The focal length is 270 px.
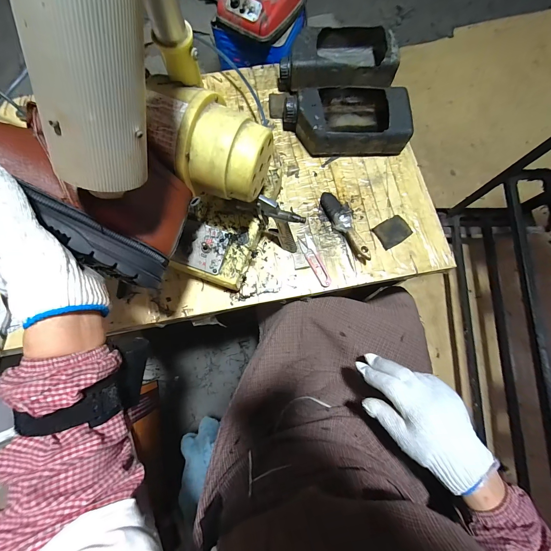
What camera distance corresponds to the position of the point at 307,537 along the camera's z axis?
0.680ft

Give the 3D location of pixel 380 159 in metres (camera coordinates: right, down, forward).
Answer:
(0.205, -0.225, 0.532)

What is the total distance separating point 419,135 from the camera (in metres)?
1.235

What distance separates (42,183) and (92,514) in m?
0.268

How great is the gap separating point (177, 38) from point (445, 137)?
1.267 meters

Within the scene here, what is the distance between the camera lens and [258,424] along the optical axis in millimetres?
402

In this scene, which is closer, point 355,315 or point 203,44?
point 355,315

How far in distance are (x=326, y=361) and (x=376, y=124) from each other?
0.470 m

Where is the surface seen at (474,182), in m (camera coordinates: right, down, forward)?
(0.805, -0.378, 1.107)

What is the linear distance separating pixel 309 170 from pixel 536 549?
567 millimetres

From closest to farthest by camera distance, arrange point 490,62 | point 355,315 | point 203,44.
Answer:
point 355,315 < point 203,44 < point 490,62

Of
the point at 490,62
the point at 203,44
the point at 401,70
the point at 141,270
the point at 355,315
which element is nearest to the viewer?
the point at 141,270

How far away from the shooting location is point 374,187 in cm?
52.0

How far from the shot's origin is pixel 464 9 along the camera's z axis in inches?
54.52

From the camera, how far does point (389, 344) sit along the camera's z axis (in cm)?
47.0

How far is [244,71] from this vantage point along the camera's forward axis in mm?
579

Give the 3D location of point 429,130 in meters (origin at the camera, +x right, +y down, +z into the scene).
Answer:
(0.674, -0.634, 1.197)

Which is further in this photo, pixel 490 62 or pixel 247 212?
pixel 490 62

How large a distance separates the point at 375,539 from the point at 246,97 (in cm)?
68.7

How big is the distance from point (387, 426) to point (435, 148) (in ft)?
4.013

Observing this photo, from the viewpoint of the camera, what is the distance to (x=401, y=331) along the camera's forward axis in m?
0.475

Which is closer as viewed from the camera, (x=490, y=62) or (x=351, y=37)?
(x=351, y=37)

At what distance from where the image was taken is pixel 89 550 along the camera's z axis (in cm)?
19.4
